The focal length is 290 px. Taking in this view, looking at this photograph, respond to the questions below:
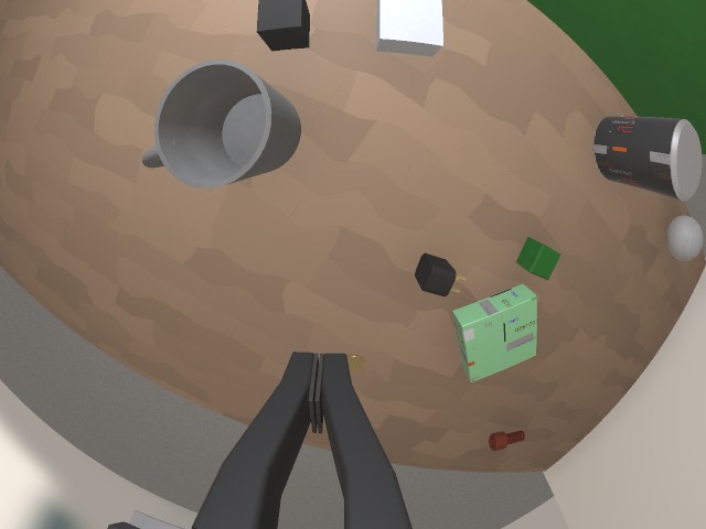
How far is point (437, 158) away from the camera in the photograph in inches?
9.03

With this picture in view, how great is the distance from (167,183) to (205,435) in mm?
2173

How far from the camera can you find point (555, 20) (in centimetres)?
36.2

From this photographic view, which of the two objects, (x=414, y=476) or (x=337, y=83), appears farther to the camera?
(x=414, y=476)

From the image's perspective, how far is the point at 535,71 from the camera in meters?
0.195

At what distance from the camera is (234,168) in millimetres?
209

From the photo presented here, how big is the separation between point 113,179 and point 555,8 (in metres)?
0.800

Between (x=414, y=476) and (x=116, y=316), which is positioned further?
(x=414, y=476)

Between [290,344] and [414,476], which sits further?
[414,476]

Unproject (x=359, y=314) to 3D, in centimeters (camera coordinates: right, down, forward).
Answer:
(0.6, 4.9, 28.4)

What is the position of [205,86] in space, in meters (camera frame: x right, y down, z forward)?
(-0.091, -0.111, 0.142)

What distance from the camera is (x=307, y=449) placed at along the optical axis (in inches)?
67.66

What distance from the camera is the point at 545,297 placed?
0.932 feet

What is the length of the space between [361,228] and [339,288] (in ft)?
0.198

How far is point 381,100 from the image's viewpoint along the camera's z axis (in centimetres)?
21.1

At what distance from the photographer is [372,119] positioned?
21.7cm

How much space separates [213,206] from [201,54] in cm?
14.3
